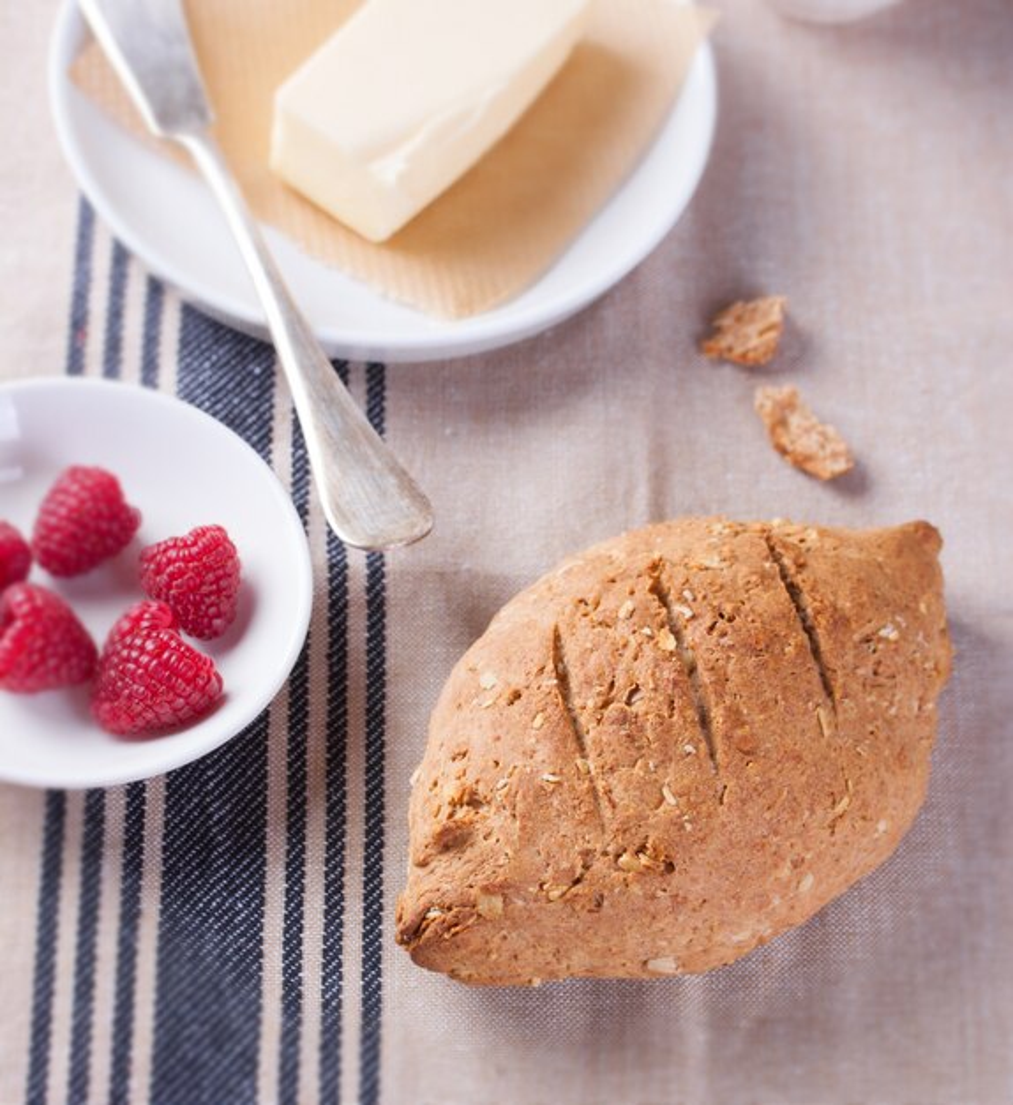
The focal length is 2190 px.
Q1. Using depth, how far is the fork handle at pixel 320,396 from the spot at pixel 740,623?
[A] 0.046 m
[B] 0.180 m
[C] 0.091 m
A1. C

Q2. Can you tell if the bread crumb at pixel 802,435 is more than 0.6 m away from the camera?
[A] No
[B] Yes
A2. A

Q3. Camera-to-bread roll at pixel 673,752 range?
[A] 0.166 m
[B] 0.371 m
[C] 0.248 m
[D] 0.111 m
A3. B

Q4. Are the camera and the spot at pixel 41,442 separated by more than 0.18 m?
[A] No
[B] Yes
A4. B

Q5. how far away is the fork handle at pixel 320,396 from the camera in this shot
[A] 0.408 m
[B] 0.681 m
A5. A

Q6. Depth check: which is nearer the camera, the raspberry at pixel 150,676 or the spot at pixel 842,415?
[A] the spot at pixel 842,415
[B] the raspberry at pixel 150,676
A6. B

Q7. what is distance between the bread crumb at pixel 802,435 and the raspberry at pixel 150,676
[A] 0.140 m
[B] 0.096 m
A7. A

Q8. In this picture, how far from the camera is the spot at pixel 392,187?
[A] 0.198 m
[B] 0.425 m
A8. B

